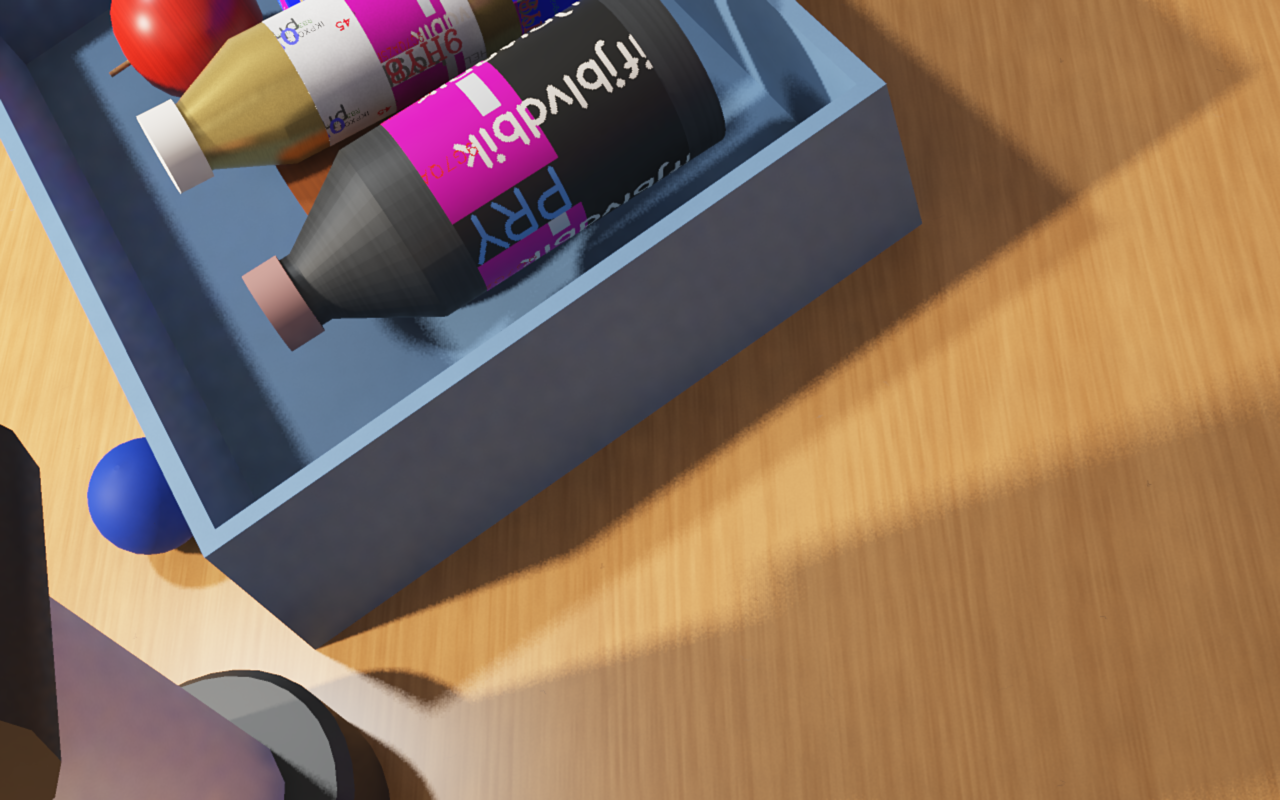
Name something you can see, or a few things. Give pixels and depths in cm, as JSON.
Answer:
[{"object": "ball", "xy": [135, 501], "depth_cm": 57.2}]

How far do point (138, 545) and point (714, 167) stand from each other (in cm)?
25.2

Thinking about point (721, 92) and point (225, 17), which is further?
point (225, 17)

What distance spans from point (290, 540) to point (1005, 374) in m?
0.238

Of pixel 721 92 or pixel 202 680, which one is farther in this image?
pixel 721 92

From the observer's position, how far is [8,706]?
1.159 feet

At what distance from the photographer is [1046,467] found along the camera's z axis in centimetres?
51.7

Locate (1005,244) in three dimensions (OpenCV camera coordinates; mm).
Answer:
(126, -54, 565)

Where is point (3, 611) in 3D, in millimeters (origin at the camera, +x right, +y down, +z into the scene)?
(-143, 48, 367)

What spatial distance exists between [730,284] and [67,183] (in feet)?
0.972

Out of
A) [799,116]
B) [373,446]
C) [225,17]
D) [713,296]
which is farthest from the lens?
[225,17]

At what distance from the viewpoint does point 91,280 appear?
583mm

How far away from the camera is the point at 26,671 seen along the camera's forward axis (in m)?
0.364

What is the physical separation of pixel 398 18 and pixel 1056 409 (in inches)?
10.22

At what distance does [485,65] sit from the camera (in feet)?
1.780

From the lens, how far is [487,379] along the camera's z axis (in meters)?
0.515

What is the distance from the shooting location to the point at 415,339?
618 millimetres

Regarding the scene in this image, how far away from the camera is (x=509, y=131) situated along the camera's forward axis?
0.526m
